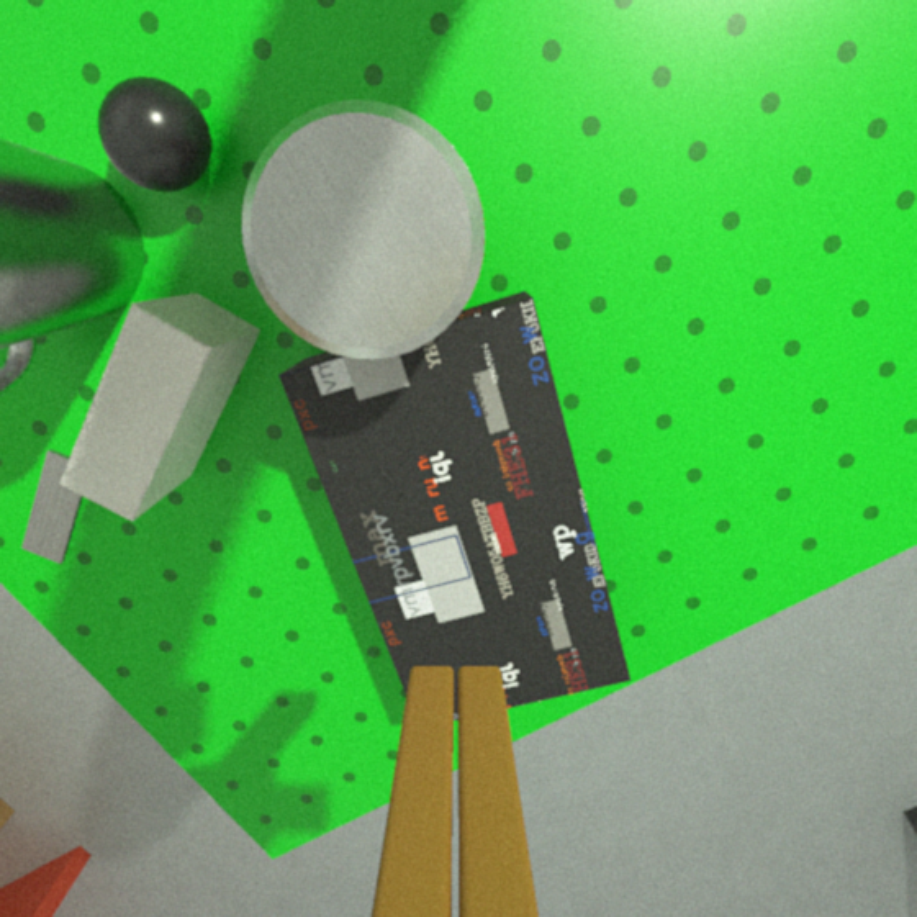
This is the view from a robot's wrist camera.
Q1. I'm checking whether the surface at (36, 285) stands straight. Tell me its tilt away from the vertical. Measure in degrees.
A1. 3°

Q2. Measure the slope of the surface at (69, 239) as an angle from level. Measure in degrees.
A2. 86°

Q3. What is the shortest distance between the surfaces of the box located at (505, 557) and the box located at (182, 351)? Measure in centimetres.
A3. 2.5 cm

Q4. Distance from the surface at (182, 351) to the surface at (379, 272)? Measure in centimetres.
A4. 10.6 cm

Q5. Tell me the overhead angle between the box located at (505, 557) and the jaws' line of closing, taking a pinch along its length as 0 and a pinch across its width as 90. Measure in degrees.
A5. 73°

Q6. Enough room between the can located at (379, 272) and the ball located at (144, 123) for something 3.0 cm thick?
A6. Yep

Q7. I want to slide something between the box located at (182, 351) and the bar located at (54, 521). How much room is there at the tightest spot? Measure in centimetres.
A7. 2.7 cm

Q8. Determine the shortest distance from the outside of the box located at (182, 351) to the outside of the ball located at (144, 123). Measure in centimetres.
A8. 4.3 cm

